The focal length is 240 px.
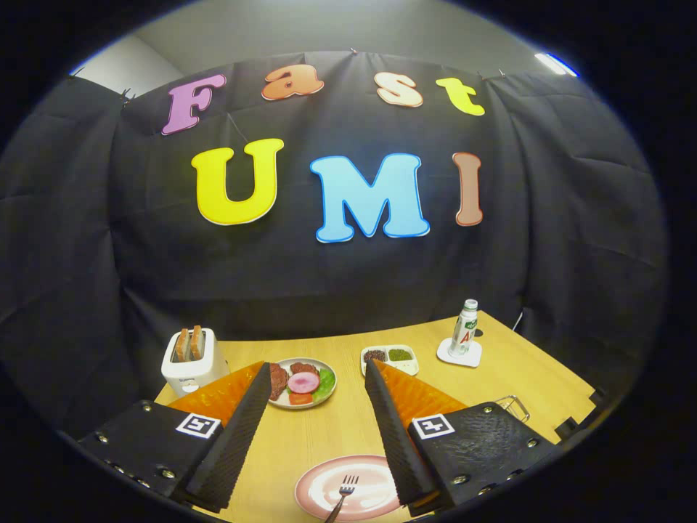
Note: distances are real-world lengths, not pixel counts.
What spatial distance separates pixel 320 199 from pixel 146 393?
3.804ft

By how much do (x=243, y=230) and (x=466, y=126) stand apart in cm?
94.5

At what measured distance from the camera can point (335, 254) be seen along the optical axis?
2.322ft

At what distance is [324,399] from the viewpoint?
424 millimetres

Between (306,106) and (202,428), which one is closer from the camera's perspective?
(202,428)

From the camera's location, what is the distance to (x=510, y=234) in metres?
0.849

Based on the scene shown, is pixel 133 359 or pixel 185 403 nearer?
pixel 185 403

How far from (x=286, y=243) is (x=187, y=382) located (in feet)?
1.613

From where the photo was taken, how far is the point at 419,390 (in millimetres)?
100

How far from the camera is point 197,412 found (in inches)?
2.52

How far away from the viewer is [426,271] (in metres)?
0.791

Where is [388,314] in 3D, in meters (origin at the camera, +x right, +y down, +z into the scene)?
(0.141, 0.205, 0.790)

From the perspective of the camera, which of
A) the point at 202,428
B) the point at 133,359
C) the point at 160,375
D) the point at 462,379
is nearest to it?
the point at 202,428

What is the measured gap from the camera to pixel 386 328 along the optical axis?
2.633 feet

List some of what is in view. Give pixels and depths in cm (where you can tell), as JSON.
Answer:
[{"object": "table", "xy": [303, 443], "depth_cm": 30.8}, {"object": "wire cutlery holder", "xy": [514, 403]}, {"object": "pink plate", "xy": [319, 484]}]

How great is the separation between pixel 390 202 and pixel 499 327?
2.206 feet

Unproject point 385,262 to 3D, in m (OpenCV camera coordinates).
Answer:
(0.119, 0.003, 0.749)

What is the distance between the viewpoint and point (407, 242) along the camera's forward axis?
75.3cm
